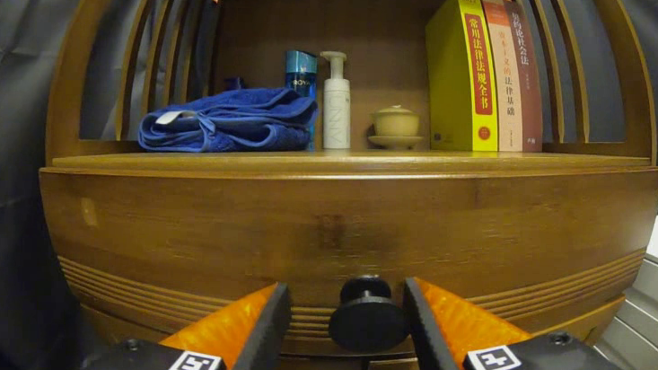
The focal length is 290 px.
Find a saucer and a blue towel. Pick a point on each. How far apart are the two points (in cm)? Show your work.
Saucer: pixel (392, 142), depth: about 43.3 cm
Blue towel: pixel (244, 119), depth: about 25.0 cm
Offset across the image: about 16.0 cm
Depth offset = 43.3 - 25.0 = 18.3 cm
Distance = sqrt(offset across the image^2 + depth offset^2) = sqrt(16.0^2 + 18.3^2) = 24.3 cm
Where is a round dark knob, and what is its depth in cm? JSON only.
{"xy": [368, 319], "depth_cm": 11.8}
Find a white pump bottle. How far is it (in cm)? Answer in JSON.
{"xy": [336, 88], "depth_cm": 45.6}
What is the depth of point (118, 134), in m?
0.266
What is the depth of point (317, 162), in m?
0.163
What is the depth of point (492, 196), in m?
0.153
